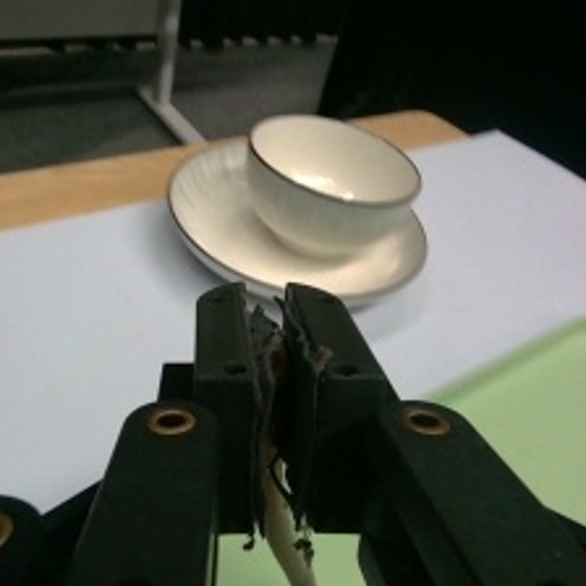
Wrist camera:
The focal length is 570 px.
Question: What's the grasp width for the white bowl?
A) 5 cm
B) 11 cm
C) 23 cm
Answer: B) 11 cm

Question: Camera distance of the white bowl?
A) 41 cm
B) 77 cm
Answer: A) 41 cm

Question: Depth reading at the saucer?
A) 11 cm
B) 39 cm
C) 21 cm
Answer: B) 39 cm

